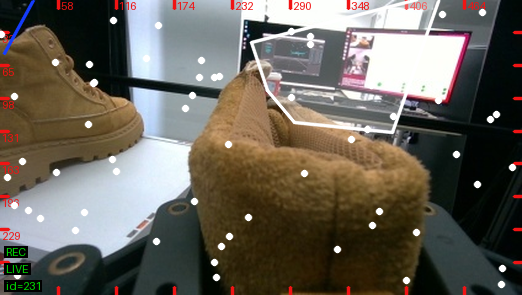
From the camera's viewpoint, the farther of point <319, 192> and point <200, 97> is point <200, 97>.
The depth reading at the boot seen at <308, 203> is 5.4 centimeters.
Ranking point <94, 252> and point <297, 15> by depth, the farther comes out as point <297, 15>.
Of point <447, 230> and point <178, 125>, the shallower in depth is point <447, 230>.
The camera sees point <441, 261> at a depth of 6.2 centimeters.
